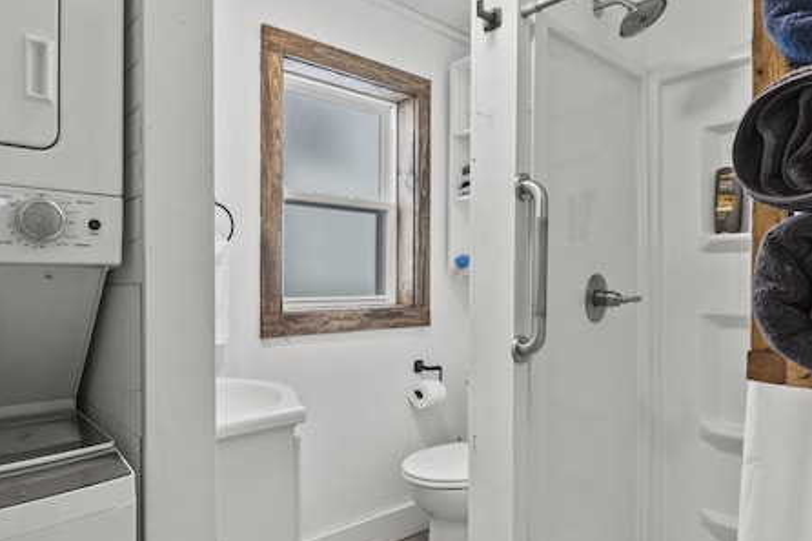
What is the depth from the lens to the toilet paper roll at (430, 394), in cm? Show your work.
Edges: (409, 395), (447, 395)
Physical size parallel to the image plane ≈ 16.5 cm
Apparent size = 447 - 409 = 38 px
Focal length ≈ 530 px
Depth = focal length * physical size / apparent size = 530 * 16.5 / 38 = 230.1 cm
